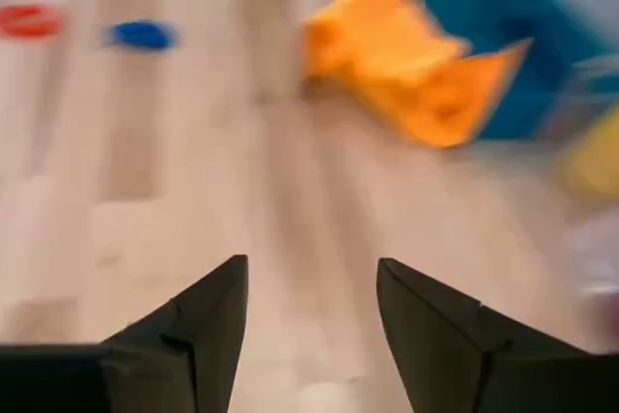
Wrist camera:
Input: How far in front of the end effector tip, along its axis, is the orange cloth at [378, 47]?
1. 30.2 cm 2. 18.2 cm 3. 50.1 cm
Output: 1
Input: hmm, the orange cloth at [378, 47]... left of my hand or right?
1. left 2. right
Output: 2
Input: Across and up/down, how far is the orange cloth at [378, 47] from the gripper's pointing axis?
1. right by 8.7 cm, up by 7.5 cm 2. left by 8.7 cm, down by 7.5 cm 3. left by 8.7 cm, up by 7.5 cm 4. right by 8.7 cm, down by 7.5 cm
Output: 1
